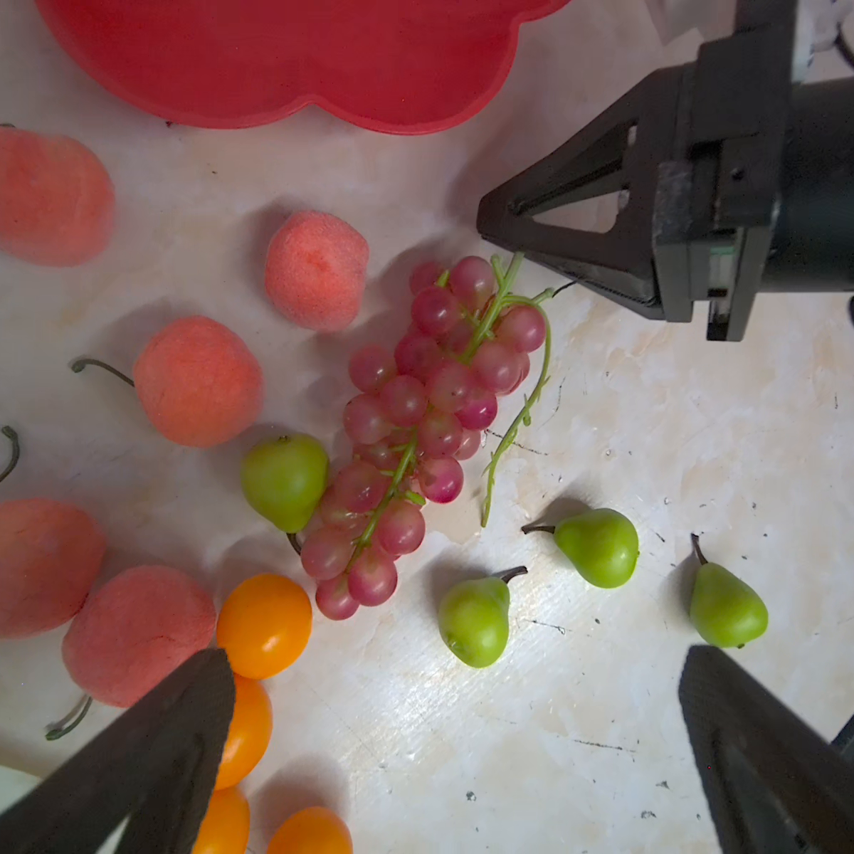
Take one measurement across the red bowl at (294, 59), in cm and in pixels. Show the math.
Actual size ≈ 14.0 cm
Opposite edges: (80, 67), (511, 67)
Size in pixels = 511 − 80 = 431 px
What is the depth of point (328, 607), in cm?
17.0
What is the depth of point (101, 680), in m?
0.145
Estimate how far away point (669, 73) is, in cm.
15.0
